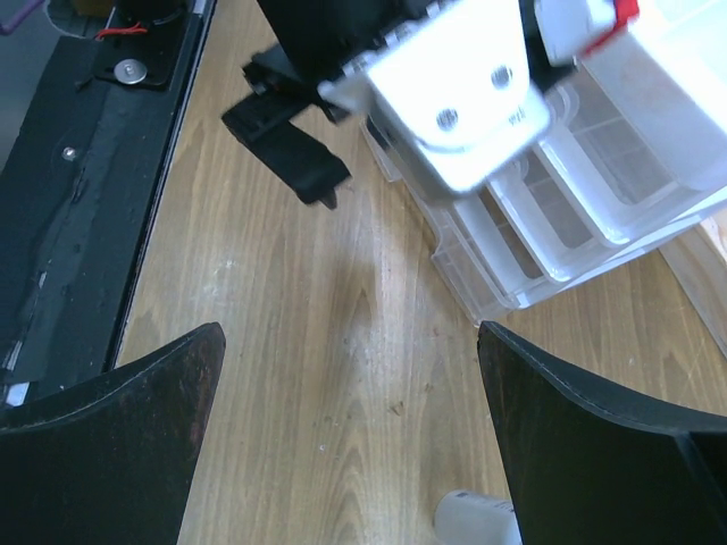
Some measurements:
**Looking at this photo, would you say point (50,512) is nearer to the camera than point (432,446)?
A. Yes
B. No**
A. Yes

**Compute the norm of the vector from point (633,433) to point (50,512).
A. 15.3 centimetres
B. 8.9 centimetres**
B. 8.9 centimetres

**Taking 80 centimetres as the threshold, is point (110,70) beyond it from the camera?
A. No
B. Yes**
A. No

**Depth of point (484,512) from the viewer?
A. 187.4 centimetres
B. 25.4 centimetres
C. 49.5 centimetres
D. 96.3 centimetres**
B. 25.4 centimetres

